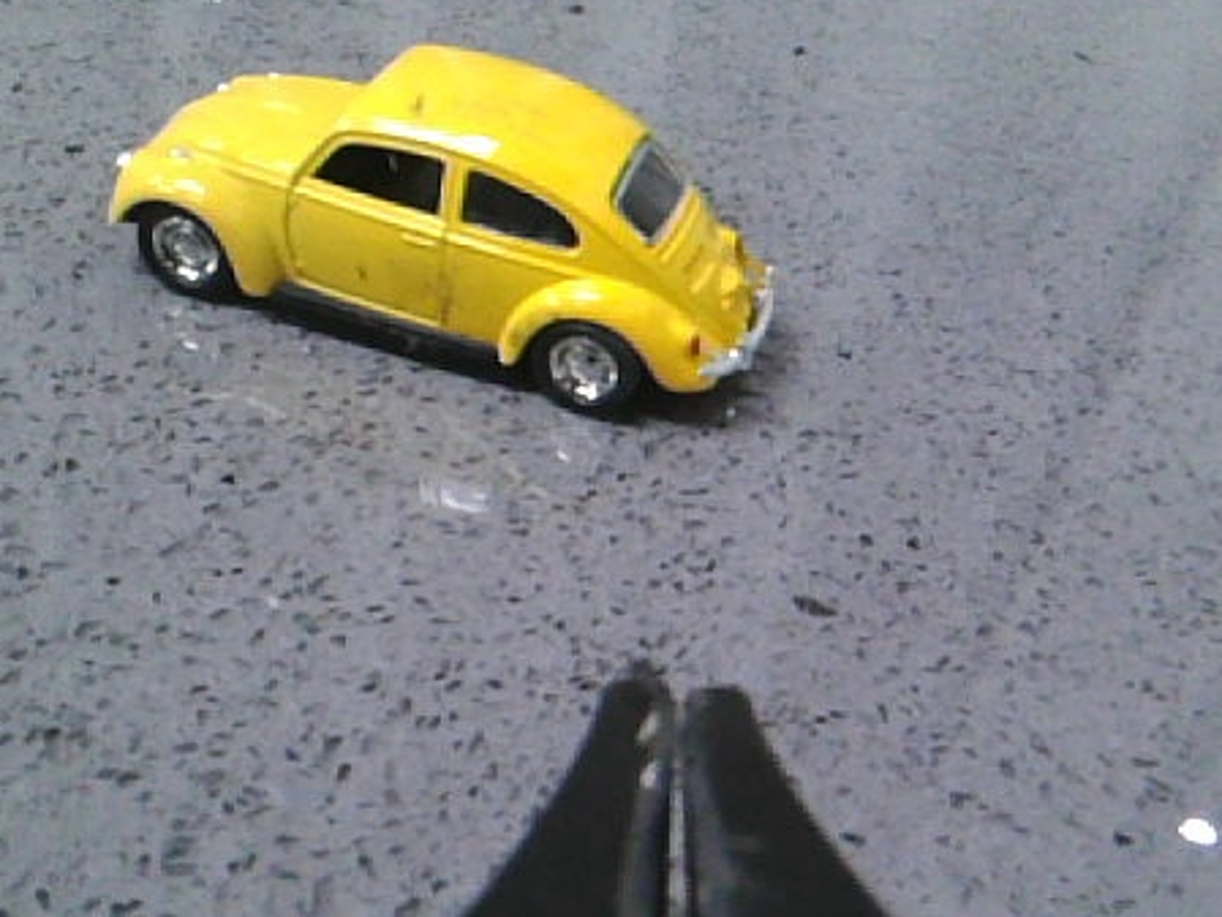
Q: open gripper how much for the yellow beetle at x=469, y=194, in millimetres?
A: 47
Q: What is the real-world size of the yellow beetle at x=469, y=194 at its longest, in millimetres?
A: 104
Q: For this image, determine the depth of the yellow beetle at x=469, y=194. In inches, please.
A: 8.1
